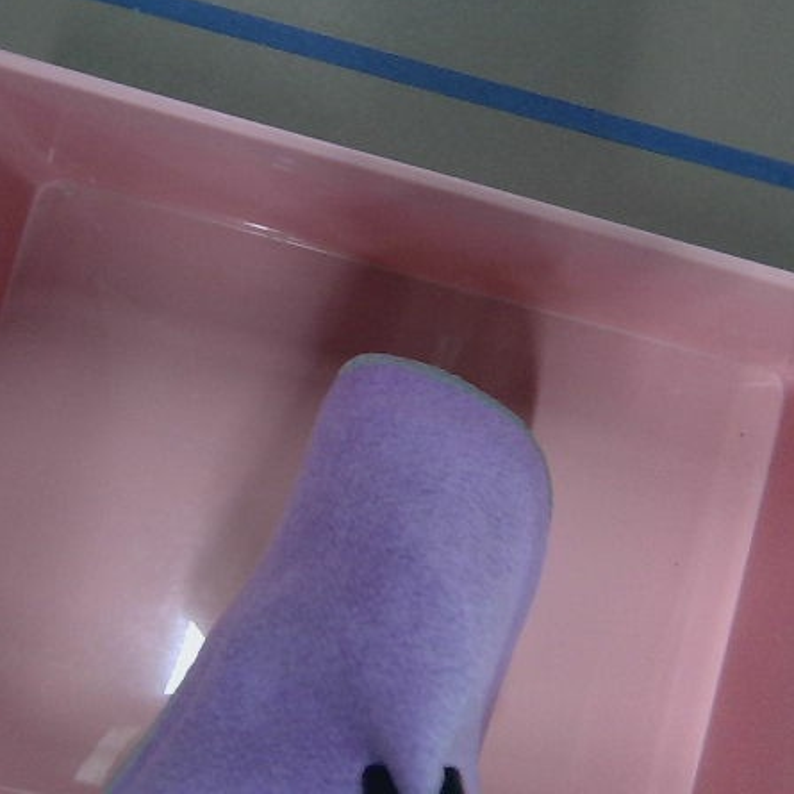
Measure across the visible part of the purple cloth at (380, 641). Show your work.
Physical span ~ 7.0 cm
Opposite edges: (255, 571), (493, 705)
Apparent span = sqrt((493 - 255)**2 + (705 - 571)**2) = 273 px
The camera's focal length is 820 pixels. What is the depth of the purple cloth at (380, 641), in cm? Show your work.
Depth = focal length * physical span / apparent span = 820 * 7.0 / 273 = 21.0 cm
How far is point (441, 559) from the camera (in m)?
0.207
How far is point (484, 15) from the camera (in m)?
0.324
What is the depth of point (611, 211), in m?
0.326
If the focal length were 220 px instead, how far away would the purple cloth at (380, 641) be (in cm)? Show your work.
Depth = focal length * physical span / apparent span = 220 * 7.0 / 273 = 5.6 cm
